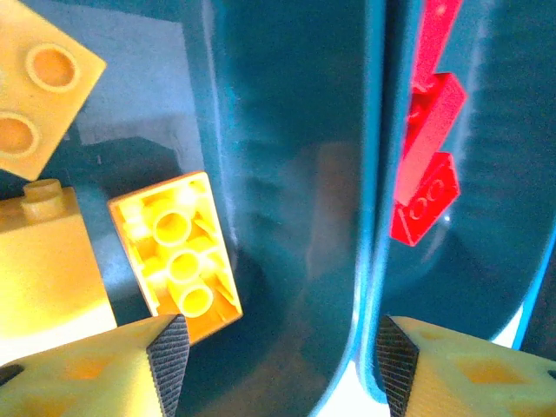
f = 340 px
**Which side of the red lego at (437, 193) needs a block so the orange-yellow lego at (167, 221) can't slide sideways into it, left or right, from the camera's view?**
Left.

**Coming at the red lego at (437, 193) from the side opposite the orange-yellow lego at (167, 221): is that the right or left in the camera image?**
Right.

